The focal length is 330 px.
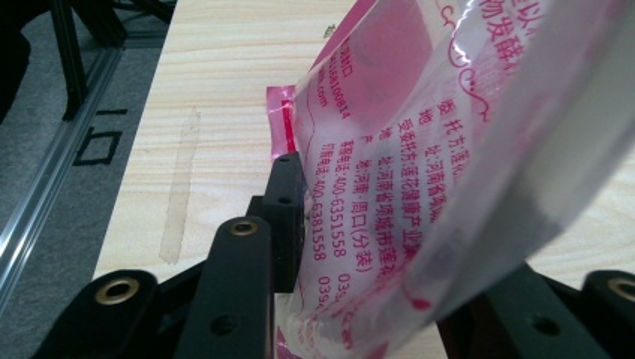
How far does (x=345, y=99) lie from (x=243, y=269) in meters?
0.06

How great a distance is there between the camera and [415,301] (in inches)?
2.50

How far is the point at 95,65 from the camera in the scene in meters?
1.14

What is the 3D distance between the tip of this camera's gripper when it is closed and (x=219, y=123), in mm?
99

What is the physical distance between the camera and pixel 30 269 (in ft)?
2.59

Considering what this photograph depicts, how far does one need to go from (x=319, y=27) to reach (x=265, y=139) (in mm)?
99

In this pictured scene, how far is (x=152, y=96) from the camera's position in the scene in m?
0.19

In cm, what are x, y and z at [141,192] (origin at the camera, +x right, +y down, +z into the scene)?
(-8.7, 0.6, 16.0)

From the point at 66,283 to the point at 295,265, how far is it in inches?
36.89

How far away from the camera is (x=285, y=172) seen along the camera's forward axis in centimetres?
10.6

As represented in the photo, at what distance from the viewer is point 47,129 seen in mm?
1005

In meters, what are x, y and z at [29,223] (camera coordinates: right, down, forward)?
(-0.761, 0.116, 0.851)

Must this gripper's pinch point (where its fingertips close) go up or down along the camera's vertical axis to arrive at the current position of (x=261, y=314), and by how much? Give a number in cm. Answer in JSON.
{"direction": "down", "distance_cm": 1.9}

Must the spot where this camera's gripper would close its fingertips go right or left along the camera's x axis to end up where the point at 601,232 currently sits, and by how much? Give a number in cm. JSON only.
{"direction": "right", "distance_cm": 11.6}

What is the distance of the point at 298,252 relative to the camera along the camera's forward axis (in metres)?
0.09

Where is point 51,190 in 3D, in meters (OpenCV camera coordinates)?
(-0.741, 0.030, 0.899)

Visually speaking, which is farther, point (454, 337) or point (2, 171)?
point (2, 171)

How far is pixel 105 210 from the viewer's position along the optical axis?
86.5 cm

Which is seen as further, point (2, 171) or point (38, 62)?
point (38, 62)

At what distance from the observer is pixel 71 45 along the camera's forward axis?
102.5 cm

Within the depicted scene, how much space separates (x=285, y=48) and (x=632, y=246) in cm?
20.6

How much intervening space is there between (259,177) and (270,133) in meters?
0.03

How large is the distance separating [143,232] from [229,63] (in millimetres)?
115

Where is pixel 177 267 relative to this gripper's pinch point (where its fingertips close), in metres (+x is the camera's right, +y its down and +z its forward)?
(-0.070, 0.036, 0.028)

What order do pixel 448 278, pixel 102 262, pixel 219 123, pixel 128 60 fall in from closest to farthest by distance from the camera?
pixel 448 278 → pixel 102 262 → pixel 219 123 → pixel 128 60

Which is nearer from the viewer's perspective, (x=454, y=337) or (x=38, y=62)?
(x=454, y=337)

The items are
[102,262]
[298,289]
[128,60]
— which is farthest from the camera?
[128,60]
